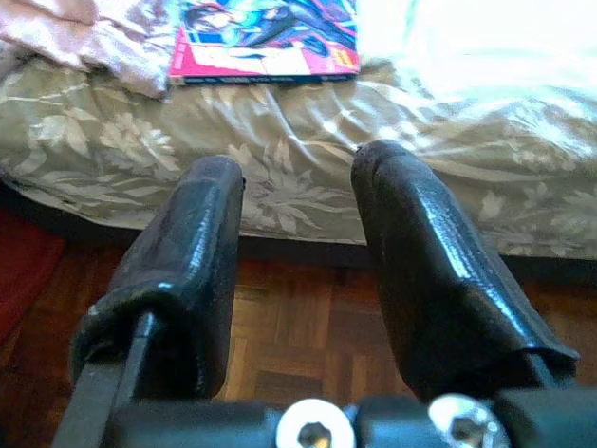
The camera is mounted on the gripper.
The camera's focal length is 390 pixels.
closest between pixel x=24, y=433 and pixel x=252, y=59: pixel x=252, y=59
the comic book near x=267, y=39 z distance from camera (m): 0.432
pixel x=312, y=125 camera range (m): 0.411
depth of pixel x=53, y=110 (m): 0.444
pixel x=109, y=89 depth from viewpoint (m): 0.432
